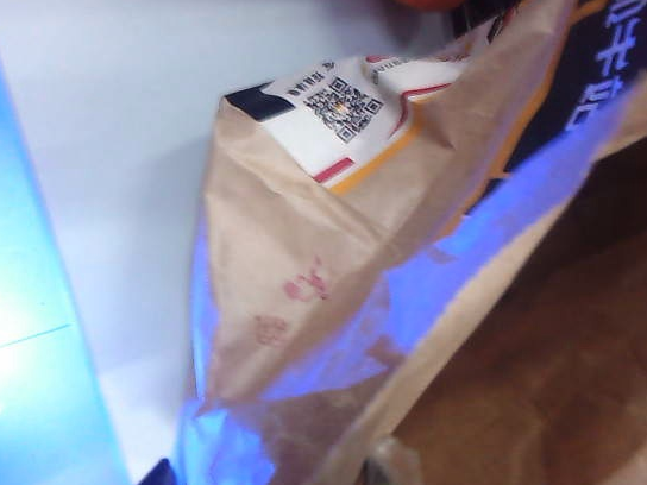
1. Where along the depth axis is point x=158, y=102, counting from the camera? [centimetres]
29.4 centimetres
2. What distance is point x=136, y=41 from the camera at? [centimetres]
28.8 centimetres
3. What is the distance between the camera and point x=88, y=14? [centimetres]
27.4 centimetres
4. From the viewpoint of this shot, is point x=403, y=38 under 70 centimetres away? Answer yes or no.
Yes
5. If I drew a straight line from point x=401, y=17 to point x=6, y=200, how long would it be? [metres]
0.762 metres
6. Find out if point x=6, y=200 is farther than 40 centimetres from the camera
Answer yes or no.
Yes
